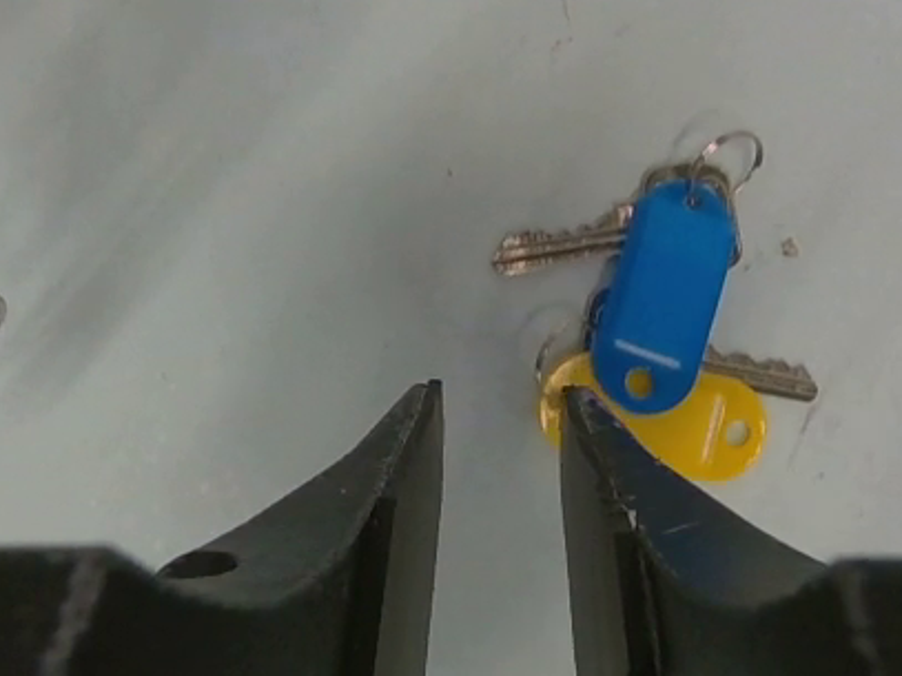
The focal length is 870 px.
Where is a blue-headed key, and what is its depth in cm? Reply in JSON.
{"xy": [681, 249], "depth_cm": 17.5}
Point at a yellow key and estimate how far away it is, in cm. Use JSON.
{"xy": [710, 437], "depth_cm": 17.7}
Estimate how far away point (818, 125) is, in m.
0.19
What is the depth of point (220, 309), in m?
0.17
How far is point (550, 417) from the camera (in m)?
0.17
